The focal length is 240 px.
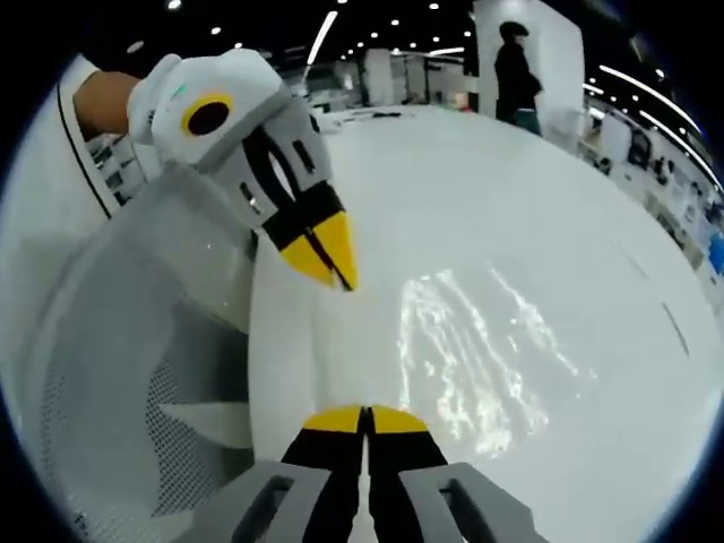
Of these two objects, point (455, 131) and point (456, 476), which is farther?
point (455, 131)

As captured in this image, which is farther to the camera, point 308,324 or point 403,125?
point 403,125

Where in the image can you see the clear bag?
(475, 351)

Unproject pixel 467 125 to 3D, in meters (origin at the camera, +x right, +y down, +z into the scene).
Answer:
(0.435, -0.676, 0.756)

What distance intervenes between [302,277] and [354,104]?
475.8 cm

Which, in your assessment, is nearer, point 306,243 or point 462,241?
point 306,243

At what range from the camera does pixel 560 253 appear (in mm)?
232

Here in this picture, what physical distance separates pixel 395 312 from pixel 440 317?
0.040 m

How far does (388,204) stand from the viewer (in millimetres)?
325

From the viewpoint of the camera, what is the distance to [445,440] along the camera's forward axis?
0.430 ft

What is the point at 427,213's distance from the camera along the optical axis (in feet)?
0.994

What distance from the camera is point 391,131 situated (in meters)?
0.649

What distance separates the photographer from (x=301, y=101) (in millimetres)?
113

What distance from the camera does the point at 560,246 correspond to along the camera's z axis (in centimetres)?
24.2

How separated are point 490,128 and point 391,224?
2.924 ft

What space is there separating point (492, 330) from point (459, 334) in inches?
1.23

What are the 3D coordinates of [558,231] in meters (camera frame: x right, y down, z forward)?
(0.292, -0.084, 0.262)

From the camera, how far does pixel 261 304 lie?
0.226 m
